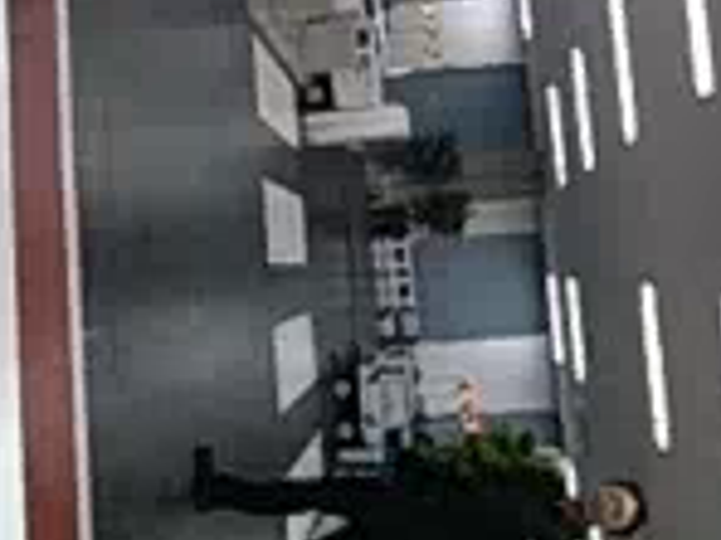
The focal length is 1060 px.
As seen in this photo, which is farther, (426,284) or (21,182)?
(426,284)

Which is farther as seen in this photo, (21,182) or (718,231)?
(718,231)

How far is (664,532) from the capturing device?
867.1 cm

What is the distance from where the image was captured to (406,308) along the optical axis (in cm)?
1084.7

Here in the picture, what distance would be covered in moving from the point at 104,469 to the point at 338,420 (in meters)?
6.025

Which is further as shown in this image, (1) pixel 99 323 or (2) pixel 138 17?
(2) pixel 138 17

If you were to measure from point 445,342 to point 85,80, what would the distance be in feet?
25.644

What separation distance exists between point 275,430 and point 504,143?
5.113 m

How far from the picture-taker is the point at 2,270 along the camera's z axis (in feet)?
1.786

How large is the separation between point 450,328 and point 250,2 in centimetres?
508.7

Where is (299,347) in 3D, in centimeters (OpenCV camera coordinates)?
(-45.3, 53.7, 759.6)

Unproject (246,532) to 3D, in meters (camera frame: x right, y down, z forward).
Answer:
(-0.581, 1.281, 5.345)

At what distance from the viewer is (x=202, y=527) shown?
4457 millimetres

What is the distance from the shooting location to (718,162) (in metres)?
6.283

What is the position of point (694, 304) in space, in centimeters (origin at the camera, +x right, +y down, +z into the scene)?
(214.0, 19.9, 721.4)

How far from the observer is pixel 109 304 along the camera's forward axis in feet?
11.275

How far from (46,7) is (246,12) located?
3.619 meters

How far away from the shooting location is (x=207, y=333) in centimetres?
474.6

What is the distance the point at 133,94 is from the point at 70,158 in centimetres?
82.7

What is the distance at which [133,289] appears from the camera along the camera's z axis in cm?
369.2

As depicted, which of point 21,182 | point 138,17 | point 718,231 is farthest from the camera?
point 718,231

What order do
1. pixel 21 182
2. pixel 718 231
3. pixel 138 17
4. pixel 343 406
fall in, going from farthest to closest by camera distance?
1. pixel 343 406
2. pixel 718 231
3. pixel 138 17
4. pixel 21 182

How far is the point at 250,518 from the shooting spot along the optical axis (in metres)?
5.464
